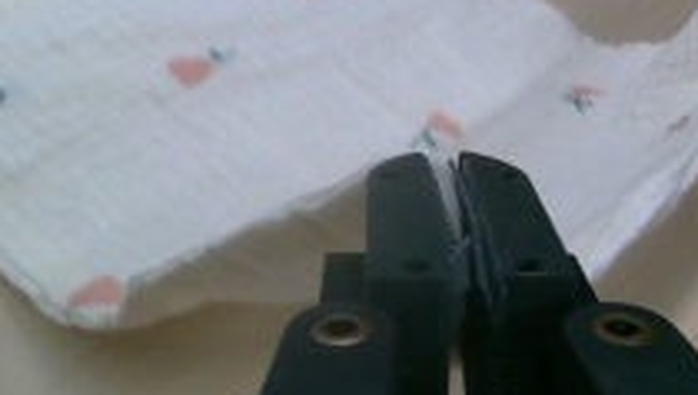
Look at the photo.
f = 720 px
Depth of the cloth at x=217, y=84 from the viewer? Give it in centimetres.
27.2

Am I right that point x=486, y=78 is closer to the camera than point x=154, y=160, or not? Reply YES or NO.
NO.

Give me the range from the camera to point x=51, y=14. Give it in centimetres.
27.3

